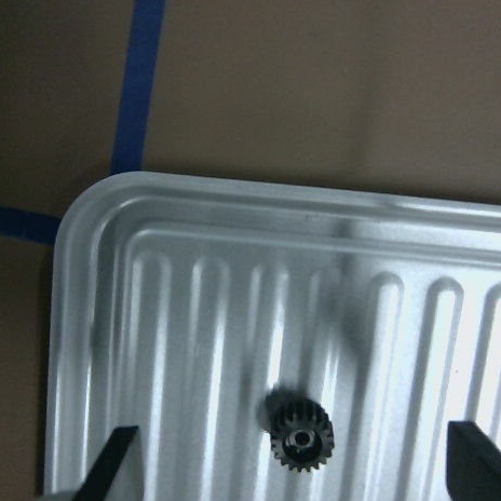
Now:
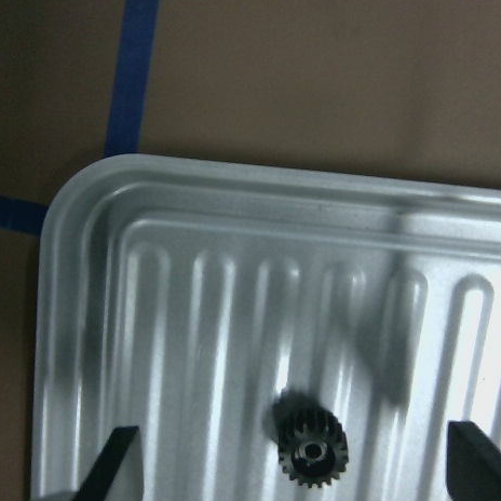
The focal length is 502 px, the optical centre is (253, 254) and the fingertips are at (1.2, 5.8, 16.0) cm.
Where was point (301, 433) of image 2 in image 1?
[291, 422]
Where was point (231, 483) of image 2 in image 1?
[228, 470]
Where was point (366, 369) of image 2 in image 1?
[349, 364]
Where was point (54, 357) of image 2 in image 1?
[66, 355]
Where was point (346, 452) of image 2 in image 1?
[331, 439]
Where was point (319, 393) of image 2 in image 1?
[307, 386]
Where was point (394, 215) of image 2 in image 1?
[374, 224]
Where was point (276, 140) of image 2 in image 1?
[266, 158]
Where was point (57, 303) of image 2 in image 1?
[69, 306]
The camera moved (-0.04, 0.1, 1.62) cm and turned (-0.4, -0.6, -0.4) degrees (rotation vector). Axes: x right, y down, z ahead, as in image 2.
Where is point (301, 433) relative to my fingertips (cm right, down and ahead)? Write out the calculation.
Same point in image 1: (291, 422)
Lens distortion: small
With the camera's turn undone = (291, 422) rotated by (0.4, 0.6, 0.4) degrees = (295, 419)
Parallax in y = 419 - 433 = -14 px
Pixels from centre = 419 - 254 = 165 px
Depth = (focal length · move down - pixels from centre · move ahead) / parallax = (502 · 0.1 - 165 · 1.62) / (-14) = (50.2 - 267.3) / (-14) = -217.1 / (-14) = 15.5 cm
Right of the camera = (x - centre x) · depth / focal length = (301 - 253) · 15.5 / 502 = 1.5 cm
Down from the camera = (y - centre y) · depth / focal length = (433 - 254) · 15.5 / 502 = 5.5 cm
Offset = (right, down, depth) - fingertips = (1.5, 5.5, 15.5) - (1.2, 5.8, 16.0) = (0.3, -0.3, -0.5) cm
Is that point where the fingertips would close? yes
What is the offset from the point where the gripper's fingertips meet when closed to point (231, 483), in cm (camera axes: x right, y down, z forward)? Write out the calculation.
Same point in image 1: (228, 470)
Lens distortion: small
With the camera's turn undone = (228, 470) rotated by (0.4, 0.6, 0.4) degrees = (232, 466)
Parallax in y = 466 - 483 = -17 px
Pixels from centre = 466 - 254 = 212 px
Depth = (focal length · move down - pixels from centre · move ahead) / parallax = (502 · 0.1 - 212 · 1.62) / (-17) = (50.2 - 343.44) / (-17) = -293.24 / (-17) = 17.2 cm
Right of the camera = (x - centre x) · depth / focal length = (231 - 253) · 17.2 / 502 = -0.8 cm
Down from the camera = (y - centre y) · depth / focal length = (483 - 254) · 17.2 / 502 = 7.8 cm
Offset = (right, down, depth) - fingertips = (-0.8, 7.8, 17.2) - (1.2, 5.8, 16.0) = (-2.0, 2.0, 1.2) cm
Is that point where the fingertips would close? no
